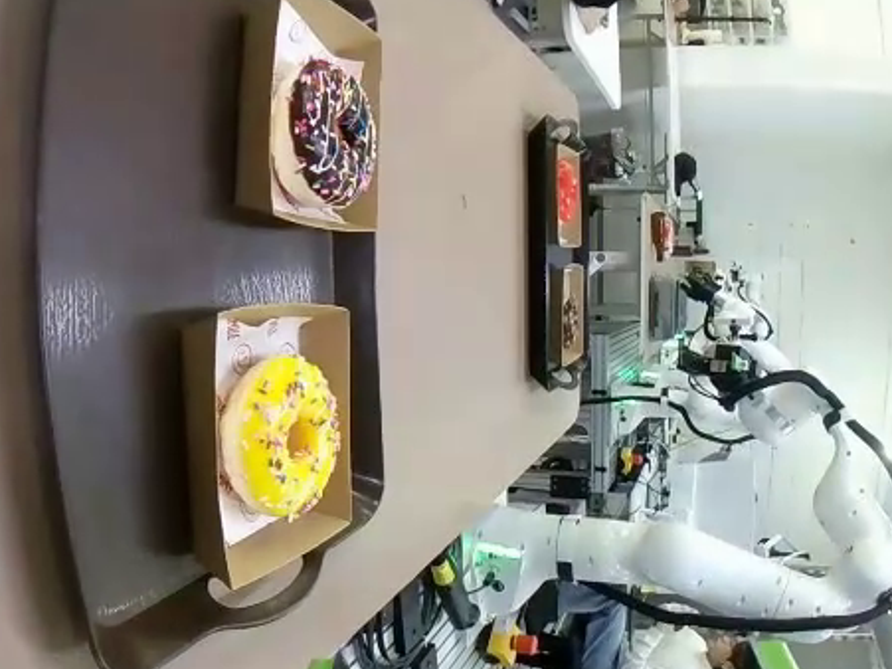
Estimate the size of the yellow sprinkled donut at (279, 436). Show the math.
Real size ~ 9.1 cm
Edges: (275, 357), (284, 517)
Apparent size = sqrt((284 - 275)**2 + (517 - 357)**2) = 160 px
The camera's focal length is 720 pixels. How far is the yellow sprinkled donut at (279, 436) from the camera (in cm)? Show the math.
Depth = focal length * real size / apparent size = 720 * 9.1 / 160 = 41.0 cm
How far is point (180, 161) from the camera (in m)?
0.324
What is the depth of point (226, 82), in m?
0.349
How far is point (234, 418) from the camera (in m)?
0.353
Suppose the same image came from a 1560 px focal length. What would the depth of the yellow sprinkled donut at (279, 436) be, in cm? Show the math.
Depth = focal length * real size / apparent size = 1560 * 9.1 / 160 = 88.7 cm
